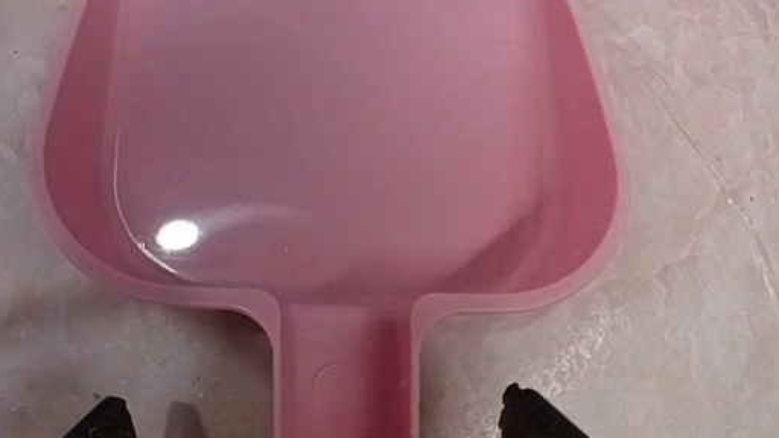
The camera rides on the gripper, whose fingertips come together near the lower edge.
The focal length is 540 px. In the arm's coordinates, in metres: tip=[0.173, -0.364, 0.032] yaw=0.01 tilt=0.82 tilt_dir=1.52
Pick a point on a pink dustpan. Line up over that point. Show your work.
Pink dustpan: at (337, 136)
Going straight down, the gripper lands at: (320, 424)
Error right in the picture ≈ 0.008 m
Error up in the picture ≈ 0.071 m
Picture right, in the arm's axes = (cos(yaw), sin(yaw)) = (cos(0.01), sin(0.01)) = (1.000, 0.010)
Picture up, in the arm's axes = (-sin(yaw), cos(yaw)) = (-0.010, 1.000)
Move = error right · picture right + error up · picture up = 0.008 · (1.000, 0.010) + 0.071 · (-0.010, 1.000) = (0.007, 0.071) m
Goal = tip + move = (0.173, -0.364) + (0.007, 0.071) = (0.180, -0.293) m
Length of the move = √(0.007² + 0.071²) = 0.071 m
Lined up before the move (within 0.02 m)? 0.071 ≥ 0.02, so no
